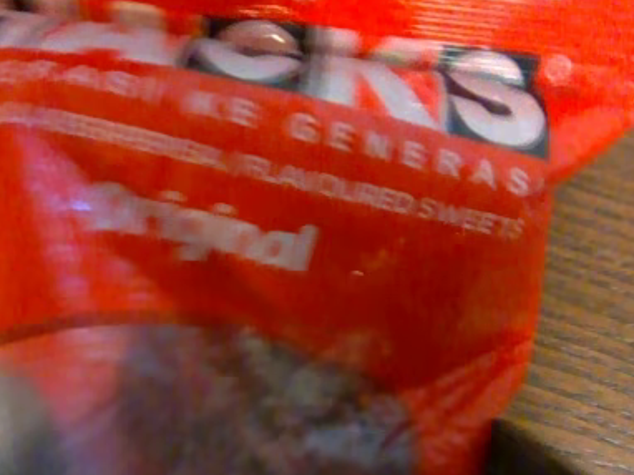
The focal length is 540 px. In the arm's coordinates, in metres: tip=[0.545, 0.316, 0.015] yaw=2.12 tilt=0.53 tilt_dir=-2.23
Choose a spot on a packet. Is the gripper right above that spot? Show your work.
Packet: at (273, 135)
Going straight down, the gripper lands at: (289, 423)
Offset right in the image ≈ 0.001 m
Offset up in the image ≈ 0.055 m
Image right, in the arm's axes = (cos(yaw), sin(yaw)) = (cos(2.12), sin(2.12)) = (-0.522, 0.853)
Image up, in the arm's axes = (-sin(yaw), cos(yaw)) = (-0.853, -0.522)
Move = offset right × image right + offset up × image up = 0.001 × (-0.522, 0.853) + 0.055 × (-0.853, -0.522) = (-0.047, -0.028) m
Goal = tip + move = (0.545, 0.316) + (-0.047, -0.028) = (0.498, 0.288) m
Distance to move = √((-0.047)² + (-0.028)²) = 0.055 m
Lined up (within 0.02 m)? 0.055 ≥ 0.02, so no
